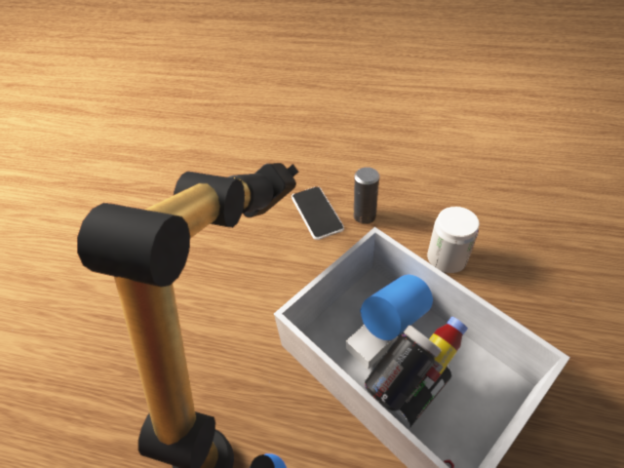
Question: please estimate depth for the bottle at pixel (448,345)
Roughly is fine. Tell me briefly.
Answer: 665 mm.

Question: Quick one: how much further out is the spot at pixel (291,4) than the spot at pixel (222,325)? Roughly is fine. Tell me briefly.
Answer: Roughly 926 mm farther from the camera.

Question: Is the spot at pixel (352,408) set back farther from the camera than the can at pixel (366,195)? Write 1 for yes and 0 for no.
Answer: 0

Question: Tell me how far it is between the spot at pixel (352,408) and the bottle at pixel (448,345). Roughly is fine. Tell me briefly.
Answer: Around 188 mm, point to point.

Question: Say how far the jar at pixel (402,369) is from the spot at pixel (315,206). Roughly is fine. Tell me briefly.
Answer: ~505 mm

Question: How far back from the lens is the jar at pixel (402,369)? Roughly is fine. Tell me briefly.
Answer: 616 mm from the camera.

